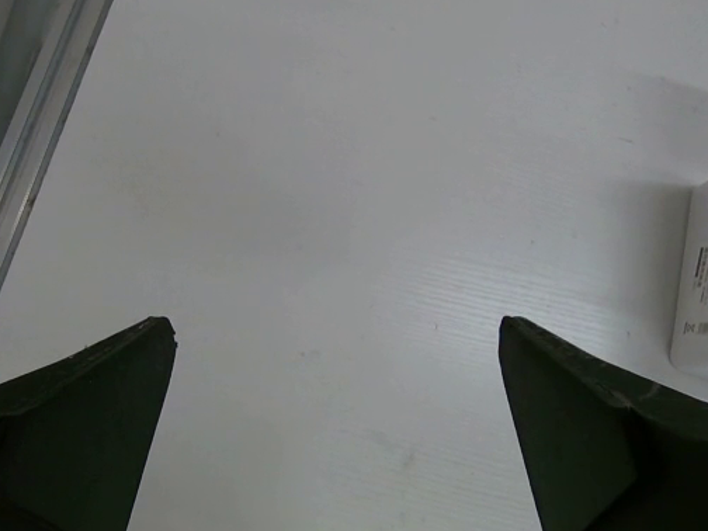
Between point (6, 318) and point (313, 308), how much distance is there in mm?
196

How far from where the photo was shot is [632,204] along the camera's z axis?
0.404 meters

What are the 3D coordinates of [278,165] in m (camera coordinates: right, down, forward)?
(-0.052, -0.070, 0.384)

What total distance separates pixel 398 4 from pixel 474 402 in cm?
29.8

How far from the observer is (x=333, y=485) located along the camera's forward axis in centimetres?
34.4

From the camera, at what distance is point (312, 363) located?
35.8 centimetres

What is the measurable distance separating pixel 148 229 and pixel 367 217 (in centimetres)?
14.8

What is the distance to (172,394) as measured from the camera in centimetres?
34.6

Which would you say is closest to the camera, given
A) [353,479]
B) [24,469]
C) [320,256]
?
[24,469]

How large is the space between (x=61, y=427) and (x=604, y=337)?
36.5cm

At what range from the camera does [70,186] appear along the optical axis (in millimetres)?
367

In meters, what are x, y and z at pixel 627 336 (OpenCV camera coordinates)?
(0.191, 0.050, 0.382)

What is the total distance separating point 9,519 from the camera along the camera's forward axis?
81 millimetres

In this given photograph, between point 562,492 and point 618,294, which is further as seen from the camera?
point 618,294

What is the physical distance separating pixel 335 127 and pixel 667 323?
0.903 ft

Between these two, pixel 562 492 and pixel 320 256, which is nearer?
pixel 562 492

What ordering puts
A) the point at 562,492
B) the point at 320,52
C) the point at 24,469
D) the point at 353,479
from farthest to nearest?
the point at 320,52 > the point at 353,479 > the point at 562,492 > the point at 24,469

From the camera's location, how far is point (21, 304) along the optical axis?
0.349 m

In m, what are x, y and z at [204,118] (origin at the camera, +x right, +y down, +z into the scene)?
(-0.105, -0.103, 0.386)

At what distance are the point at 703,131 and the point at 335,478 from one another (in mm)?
377

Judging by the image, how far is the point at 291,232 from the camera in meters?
0.375

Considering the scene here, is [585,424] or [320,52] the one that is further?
[320,52]

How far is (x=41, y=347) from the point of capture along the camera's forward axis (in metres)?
0.345
